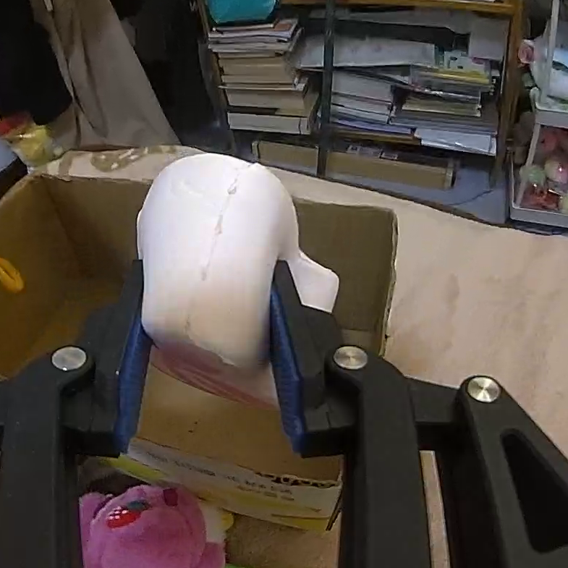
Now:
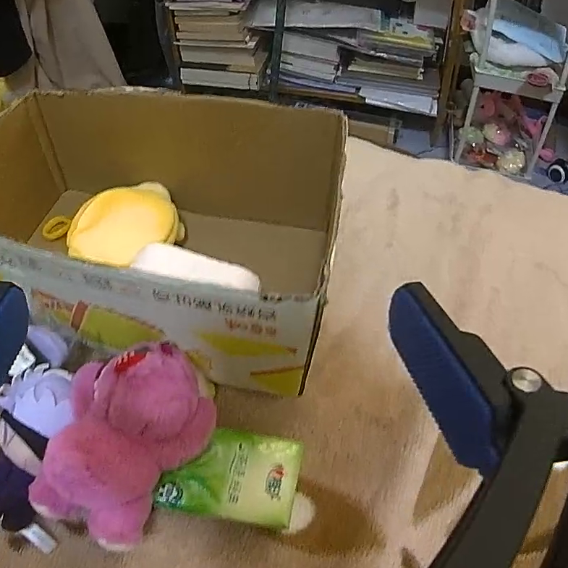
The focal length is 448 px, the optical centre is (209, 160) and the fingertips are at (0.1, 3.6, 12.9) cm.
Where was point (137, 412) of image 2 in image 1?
[131, 566]
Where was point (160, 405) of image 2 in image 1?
[155, 561]
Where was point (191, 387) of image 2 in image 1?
[195, 539]
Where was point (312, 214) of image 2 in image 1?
[360, 315]
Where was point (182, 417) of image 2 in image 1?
out of view
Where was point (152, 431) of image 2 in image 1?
out of view
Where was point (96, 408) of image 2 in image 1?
[89, 553]
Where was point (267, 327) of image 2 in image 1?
[283, 496]
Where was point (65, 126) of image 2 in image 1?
[78, 211]
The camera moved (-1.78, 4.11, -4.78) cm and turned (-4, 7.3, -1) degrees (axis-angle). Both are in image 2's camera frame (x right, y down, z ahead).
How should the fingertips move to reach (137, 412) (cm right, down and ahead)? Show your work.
Same point in image 1: (131, 566)
Lens distortion: too large to triangulate
Depth by eye ~ 17.6 cm
Right of the camera ~ -3.2 cm
Down from the camera ~ 11.3 cm
From the fingertips = (right, down, depth) - fingertips = (-3.2, 11.3, 17.6) - (0.1, 3.6, 12.9) = (-3.3, 7.7, 4.7) cm
If I closed now, would that point be between the fingertips? no
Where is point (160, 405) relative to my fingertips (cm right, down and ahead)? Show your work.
Same point in image 1: (155, 561)
Lens distortion: too large to triangulate
Depth by eye ~ 18.0 cm
Right of the camera ~ -2.2 cm
Down from the camera ~ 11.1 cm
From the fingertips = (right, down, depth) - fingertips = (-2.2, 11.1, 18.0) - (0.1, 3.6, 12.9) = (-2.3, 7.5, 5.1) cm
If I closed now, would that point be between the fingertips? no
